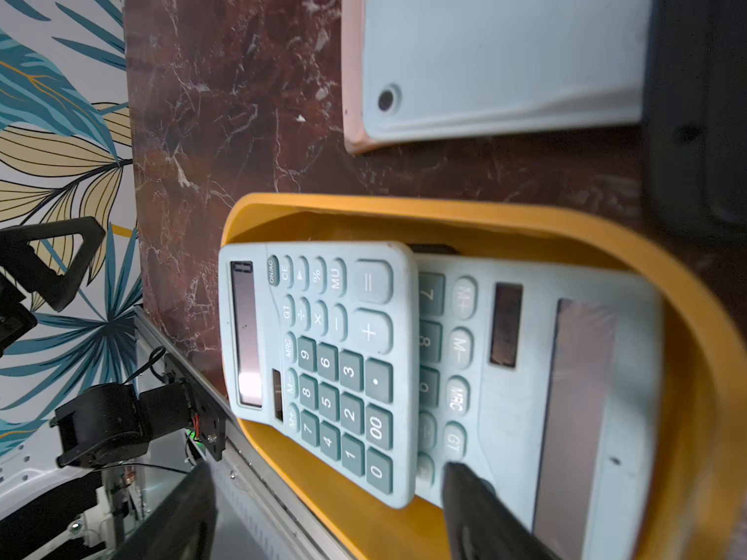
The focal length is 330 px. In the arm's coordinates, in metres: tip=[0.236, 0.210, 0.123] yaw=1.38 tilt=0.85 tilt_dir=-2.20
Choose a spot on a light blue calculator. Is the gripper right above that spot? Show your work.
Light blue calculator: at (412, 360)
Spot straight below the gripper: (457, 393)
Error right in the image ≈ -0.011 m
Error up in the image ≈ 0.016 m
Image right, in the arm's axes = (cos(yaw), sin(yaw)) = (cos(1.38), sin(1.38)) = (0.190, 0.982)
Image up, in the arm's axes = (-sin(yaw), cos(yaw)) = (-0.982, 0.190)
Move = error right · image right + error up · image up = -0.011 · (0.190, 0.982) + 0.016 · (-0.982, 0.190) = (-0.018, -0.008) m
Target = tip + move = (0.236, 0.210) + (-0.018, -0.008) = (0.218, 0.202) m
Length of the move = √((-0.018)² + (-0.008)²) = 0.01970 m
Lined up (within 0.02 m)? 0.01970 < 0.02, so yes
